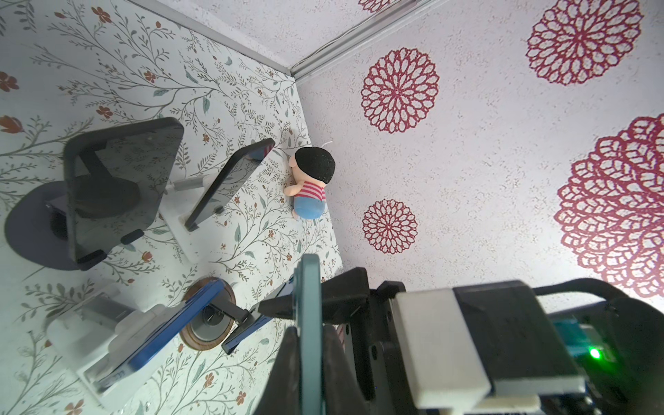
Q: How much should the claw move across and up or down to aim at the phone @ (308, 280), in cm? Return JSON. Positive means right and down.
A: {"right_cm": -0.1, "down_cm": -2.9}
